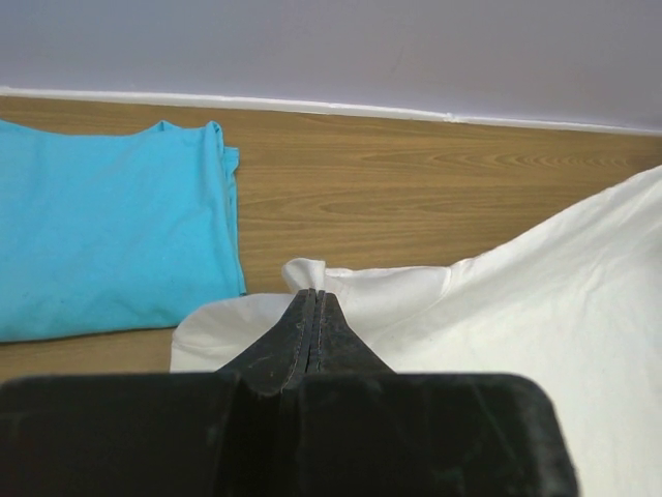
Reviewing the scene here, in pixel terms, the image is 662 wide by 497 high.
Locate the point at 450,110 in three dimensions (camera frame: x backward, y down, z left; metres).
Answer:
(-0.566, -0.202, -0.164)

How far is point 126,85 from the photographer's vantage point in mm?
447

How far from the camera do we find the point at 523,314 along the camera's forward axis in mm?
421

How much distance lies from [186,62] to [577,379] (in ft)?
1.72

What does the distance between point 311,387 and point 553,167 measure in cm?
62.2

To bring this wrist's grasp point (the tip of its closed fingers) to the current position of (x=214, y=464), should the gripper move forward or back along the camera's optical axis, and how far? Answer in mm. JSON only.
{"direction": "back", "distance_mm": 116}

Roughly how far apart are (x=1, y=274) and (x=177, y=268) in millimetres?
126

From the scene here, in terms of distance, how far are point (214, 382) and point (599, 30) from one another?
2.078 feet

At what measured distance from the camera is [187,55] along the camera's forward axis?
1.412 feet

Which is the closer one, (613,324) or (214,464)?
(214,464)

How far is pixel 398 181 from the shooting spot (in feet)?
1.56

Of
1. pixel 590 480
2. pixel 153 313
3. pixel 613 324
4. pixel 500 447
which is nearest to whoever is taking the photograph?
pixel 500 447

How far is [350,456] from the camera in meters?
0.03

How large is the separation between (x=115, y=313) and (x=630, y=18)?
0.64 meters

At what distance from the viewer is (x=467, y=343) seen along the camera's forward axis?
39.0cm

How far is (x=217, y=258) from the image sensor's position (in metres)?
0.36

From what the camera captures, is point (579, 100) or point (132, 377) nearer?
point (132, 377)

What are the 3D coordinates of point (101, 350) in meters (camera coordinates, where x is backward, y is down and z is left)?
(-0.316, 0.076, 0.183)

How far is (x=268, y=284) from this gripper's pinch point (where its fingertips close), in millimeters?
234

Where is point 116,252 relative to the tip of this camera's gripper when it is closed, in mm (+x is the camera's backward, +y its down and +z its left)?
(-187, -18, 176)

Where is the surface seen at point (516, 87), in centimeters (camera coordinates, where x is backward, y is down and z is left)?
(-55.1, -22.9, -25.1)

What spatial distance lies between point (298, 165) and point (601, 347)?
0.38 meters

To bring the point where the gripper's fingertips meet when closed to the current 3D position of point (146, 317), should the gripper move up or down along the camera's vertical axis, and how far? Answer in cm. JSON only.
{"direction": "down", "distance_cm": 3.4}

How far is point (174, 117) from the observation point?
44.3 cm

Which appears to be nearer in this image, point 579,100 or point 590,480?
point 590,480

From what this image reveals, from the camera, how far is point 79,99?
0.43 meters

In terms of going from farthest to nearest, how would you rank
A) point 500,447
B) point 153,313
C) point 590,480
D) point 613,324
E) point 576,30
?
point 576,30 > point 613,324 > point 590,480 > point 153,313 > point 500,447
